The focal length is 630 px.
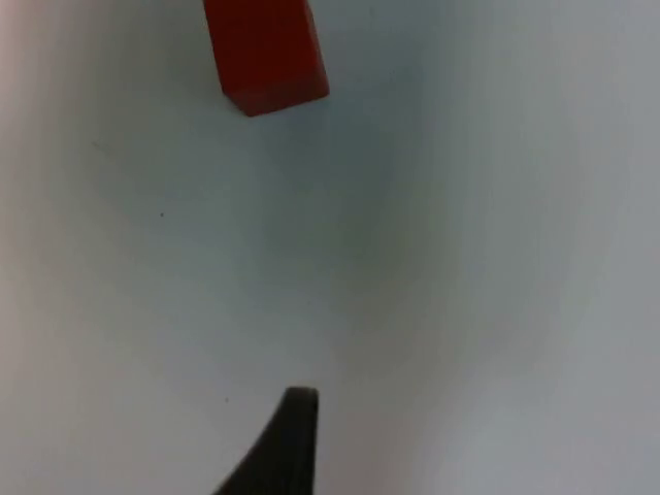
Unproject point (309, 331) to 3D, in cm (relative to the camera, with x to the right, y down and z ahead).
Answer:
(-1.1, 3.8, 35.6)

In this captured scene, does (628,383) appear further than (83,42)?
No

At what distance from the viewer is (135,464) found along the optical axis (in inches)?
14.50

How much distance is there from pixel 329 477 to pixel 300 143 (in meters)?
0.190

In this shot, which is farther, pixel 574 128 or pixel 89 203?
pixel 89 203

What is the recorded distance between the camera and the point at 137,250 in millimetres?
373

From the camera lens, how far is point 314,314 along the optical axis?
356mm

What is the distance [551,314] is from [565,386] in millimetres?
39

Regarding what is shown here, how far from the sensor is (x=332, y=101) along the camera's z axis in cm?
36.0

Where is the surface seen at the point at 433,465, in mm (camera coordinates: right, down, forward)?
(57, 109, 343)

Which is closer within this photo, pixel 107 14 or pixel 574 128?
pixel 574 128

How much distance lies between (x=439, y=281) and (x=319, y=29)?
0.160 meters

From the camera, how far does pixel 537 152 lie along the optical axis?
34.3cm

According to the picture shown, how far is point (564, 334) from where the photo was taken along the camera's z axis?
33.6 centimetres

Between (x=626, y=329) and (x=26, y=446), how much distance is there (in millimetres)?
348

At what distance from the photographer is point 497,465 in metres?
0.338

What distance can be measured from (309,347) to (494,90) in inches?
6.91

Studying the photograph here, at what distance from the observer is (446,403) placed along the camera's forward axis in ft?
1.127

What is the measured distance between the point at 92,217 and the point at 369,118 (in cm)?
17.5

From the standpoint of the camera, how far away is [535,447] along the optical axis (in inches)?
13.22

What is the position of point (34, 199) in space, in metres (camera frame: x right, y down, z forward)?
(-0.178, -0.040, 0.384)
